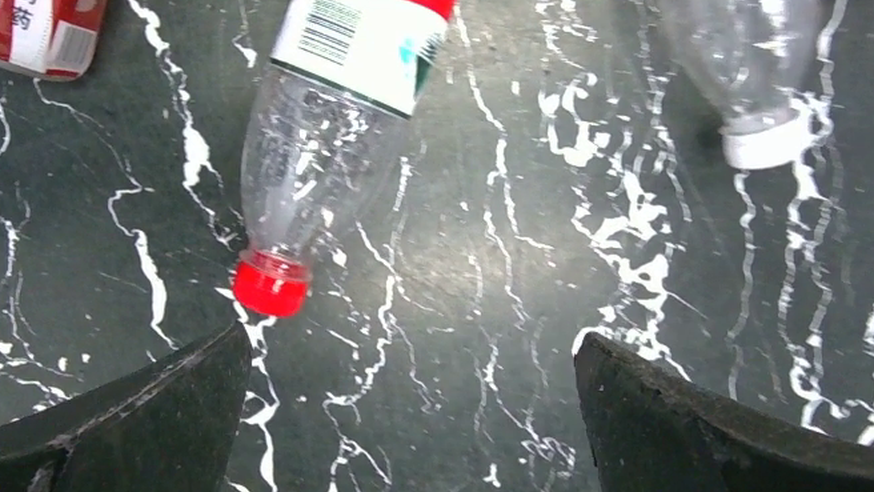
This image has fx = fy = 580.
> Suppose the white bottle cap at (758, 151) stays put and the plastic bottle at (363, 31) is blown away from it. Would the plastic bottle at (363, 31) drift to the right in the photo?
No
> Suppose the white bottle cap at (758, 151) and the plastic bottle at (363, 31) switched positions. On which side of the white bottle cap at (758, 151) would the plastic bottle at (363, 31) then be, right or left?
Right
